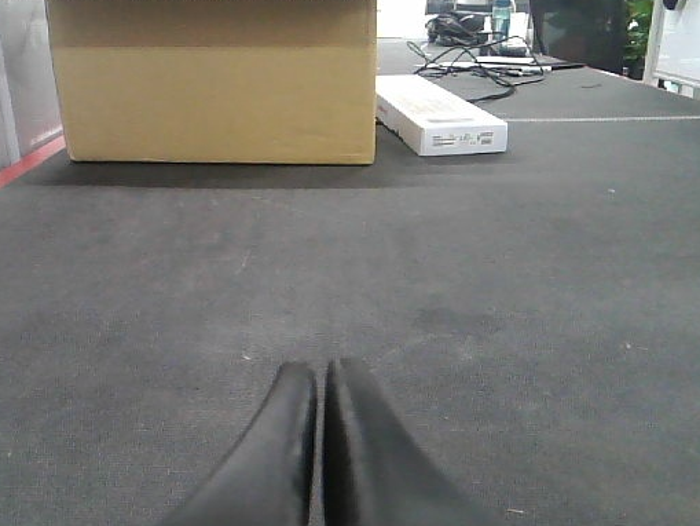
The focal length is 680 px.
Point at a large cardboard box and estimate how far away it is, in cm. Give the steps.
Location: (213, 70)
Edge pixels: (55, 75), (374, 75)
Span in the image = 374 - 55 = 319 px
Actual span ≈ 43.6 cm
Distance from the camera = focal length · actual span / span in the image = 680 · 43.6 / 319 = 92.9 cm
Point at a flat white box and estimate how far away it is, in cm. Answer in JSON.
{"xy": [439, 116], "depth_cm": 108.8}
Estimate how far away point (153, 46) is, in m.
0.912
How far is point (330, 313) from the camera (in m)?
0.541
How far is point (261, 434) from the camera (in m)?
0.091
